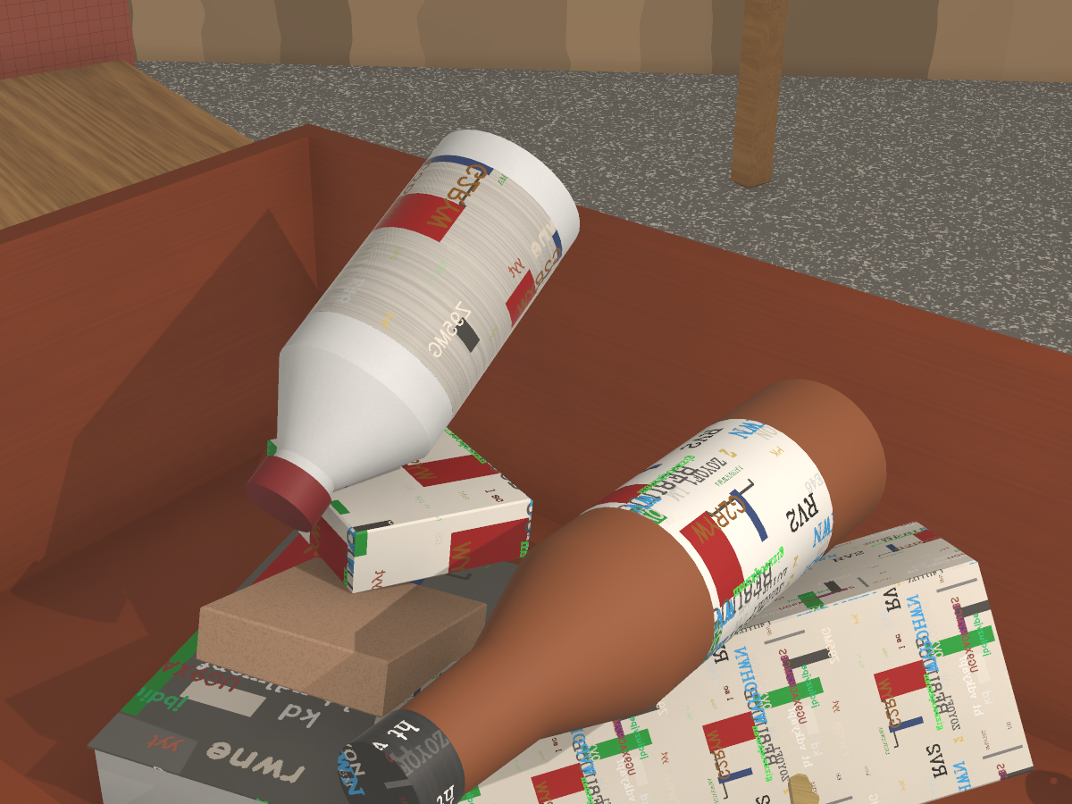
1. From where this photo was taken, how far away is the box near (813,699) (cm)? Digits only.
49.7
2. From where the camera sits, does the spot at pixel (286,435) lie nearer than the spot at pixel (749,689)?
no
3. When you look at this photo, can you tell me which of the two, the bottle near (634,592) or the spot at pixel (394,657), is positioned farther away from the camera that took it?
spot at pixel (394,657)
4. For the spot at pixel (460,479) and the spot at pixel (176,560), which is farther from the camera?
spot at pixel (176,560)
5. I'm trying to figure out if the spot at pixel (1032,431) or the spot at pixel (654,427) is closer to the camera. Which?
spot at pixel (1032,431)
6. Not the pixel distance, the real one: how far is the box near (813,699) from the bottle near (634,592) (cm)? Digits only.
9.3
